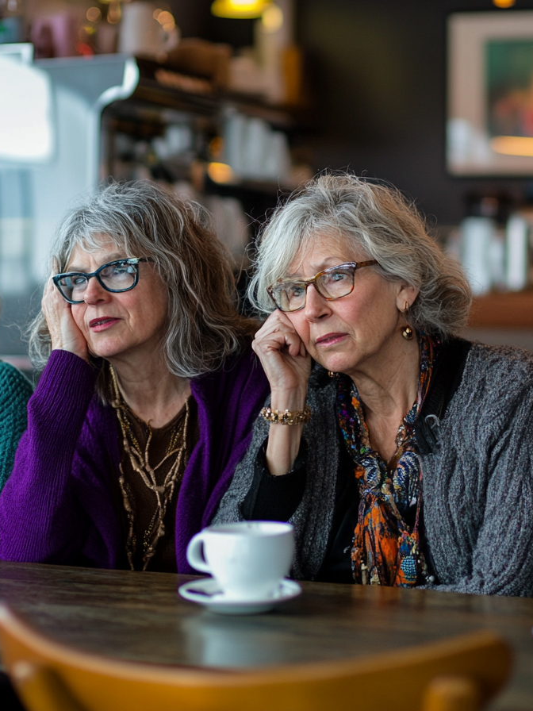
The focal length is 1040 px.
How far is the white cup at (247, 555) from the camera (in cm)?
135.4
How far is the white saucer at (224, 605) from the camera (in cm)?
139.1
